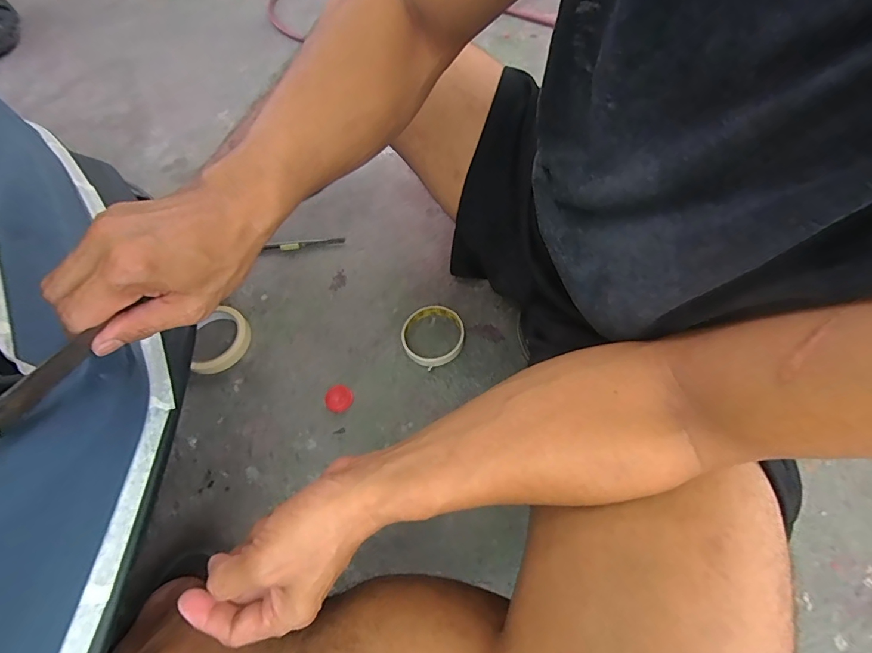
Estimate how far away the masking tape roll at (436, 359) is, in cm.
56.2
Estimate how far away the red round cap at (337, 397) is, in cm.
53.4
